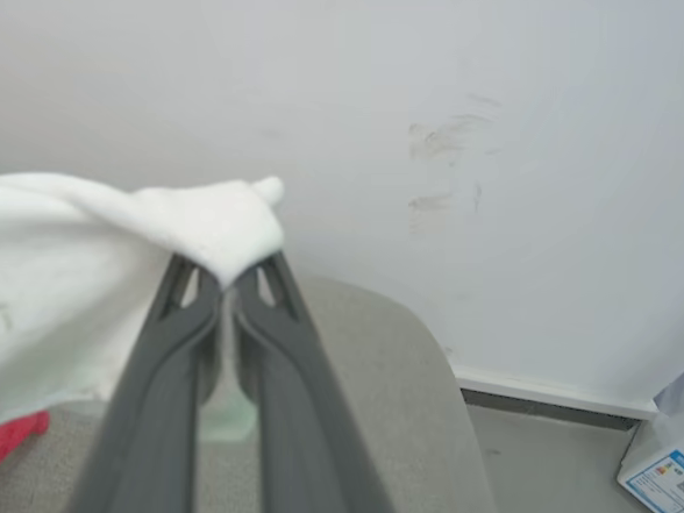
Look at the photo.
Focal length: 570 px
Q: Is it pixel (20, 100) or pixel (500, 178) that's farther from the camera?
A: pixel (500, 178)
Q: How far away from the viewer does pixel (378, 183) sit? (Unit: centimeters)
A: 67.8
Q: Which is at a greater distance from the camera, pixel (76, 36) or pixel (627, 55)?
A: pixel (627, 55)
